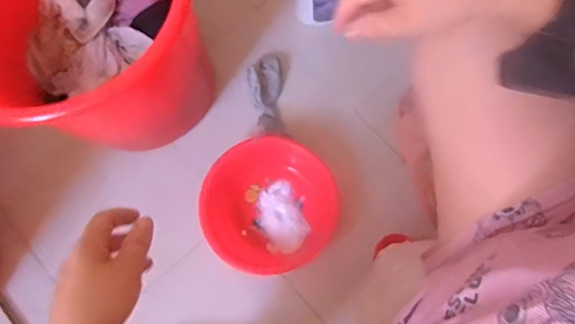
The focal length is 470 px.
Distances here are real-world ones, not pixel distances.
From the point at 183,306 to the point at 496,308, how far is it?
2.782 feet

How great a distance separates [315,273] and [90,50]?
1.706ft

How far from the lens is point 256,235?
856 mm

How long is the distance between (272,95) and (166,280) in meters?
0.474

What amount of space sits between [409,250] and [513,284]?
0.367m

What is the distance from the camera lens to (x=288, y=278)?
84.0cm

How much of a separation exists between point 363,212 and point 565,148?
47.2cm

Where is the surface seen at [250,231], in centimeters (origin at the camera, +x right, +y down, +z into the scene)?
(-6.3, 12.3, 85.6)

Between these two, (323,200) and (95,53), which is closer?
(95,53)

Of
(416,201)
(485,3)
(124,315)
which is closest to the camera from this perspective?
(485,3)

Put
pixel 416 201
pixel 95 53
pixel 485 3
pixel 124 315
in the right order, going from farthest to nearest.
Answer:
pixel 416 201
pixel 95 53
pixel 124 315
pixel 485 3

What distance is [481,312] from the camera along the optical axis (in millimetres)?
312

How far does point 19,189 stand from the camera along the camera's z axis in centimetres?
91.1

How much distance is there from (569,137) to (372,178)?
46.5cm

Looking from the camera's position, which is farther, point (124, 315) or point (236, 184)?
point (236, 184)

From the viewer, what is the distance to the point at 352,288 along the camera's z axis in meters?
0.839

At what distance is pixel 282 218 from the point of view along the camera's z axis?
851mm

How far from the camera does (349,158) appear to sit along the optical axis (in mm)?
892

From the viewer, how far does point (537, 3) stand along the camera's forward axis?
32.5 centimetres

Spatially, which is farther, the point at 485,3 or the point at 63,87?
the point at 63,87

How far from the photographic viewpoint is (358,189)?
34.62 inches

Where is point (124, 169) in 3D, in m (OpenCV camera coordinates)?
(-0.346, 0.014, 1.048)

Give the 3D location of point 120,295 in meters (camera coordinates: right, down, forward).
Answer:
(-0.128, 0.103, 0.386)
